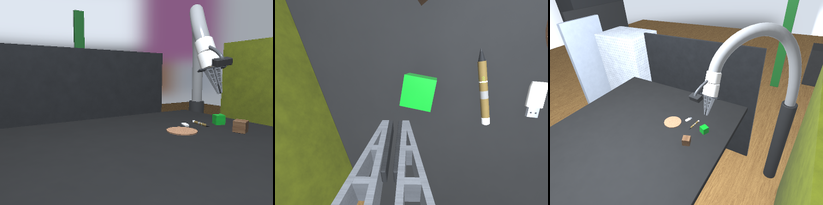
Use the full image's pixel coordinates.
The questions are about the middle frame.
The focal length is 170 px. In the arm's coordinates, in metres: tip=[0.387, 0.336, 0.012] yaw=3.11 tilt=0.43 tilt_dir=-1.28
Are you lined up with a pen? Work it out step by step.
Pen: pixel (483, 88)
Where the gripper would land: (413, 100)
Error right in the image: about 0.079 m
Error up in the image: about 0.011 m
Image right, in the arm's axes = (cos(yaw), sin(yaw)) = (cos(3.11), sin(3.11)) = (-1.000, 0.032)
Image up, in the arm's axes = (-sin(yaw), cos(yaw)) = (-0.032, -1.000)
Move = error right * image right + error up * image up = 0.079 * (-1.000, 0.032) + 0.011 * (-0.032, -1.000) = (-0.079, -0.008) m
New position = tip + move = (0.387, 0.336) + (-0.079, -0.008) = (0.308, 0.328) m
Length of the move = sqrt((-0.079)^2 + (-0.008)^2) = 0.079 m
Lined up (within 0.02 m)? 0.079 >= 0.02, so no
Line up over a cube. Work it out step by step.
Cube: pixel (418, 91)
Where the gripper would land: (413, 100)
Error right in the image: about 0.005 m
Error up in the image: about 0.009 m
Image right, in the arm's axes = (cos(yaw), sin(yaw)) = (cos(3.11), sin(3.11)) = (-1.000, 0.032)
Image up, in the arm's axes = (-sin(yaw), cos(yaw)) = (-0.032, -1.000)
Move = error right * image right + error up * image up = 0.005 * (-1.000, 0.032) + 0.009 * (-0.032, -1.000) = (-0.005, -0.009) m
New position = tip + move = (0.387, 0.336) + (-0.005, -0.009) = (0.382, 0.327) m
Length of the move = sqrt((-0.005)^2 + (-0.009)^2) = 0.010 m
Lined up already (within 0.02 m)? 0.010 < 0.02, so yes
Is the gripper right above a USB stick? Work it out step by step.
USB stick: pixel (536, 98)
Where the gripper would land: (413, 100)
Error right in the image: about 0.136 m
Error up in the image: about 0.002 m
Image right, in the arm's axes = (cos(yaw), sin(yaw)) = (cos(3.11), sin(3.11)) = (-1.000, 0.032)
Image up, in the arm's axes = (-sin(yaw), cos(yaw)) = (-0.032, -1.000)
Move = error right * image right + error up * image up = 0.136 * (-1.000, 0.032) + 0.002 * (-0.032, -1.000) = (-0.136, 0.002) m
New position = tip + move = (0.387, 0.336) + (-0.136, 0.002) = (0.251, 0.338) m
Length of the move = sqrt((-0.136)^2 + 0.002^2) = 0.136 m
Lined up (within 0.02 m)? 0.136 >= 0.02, so no
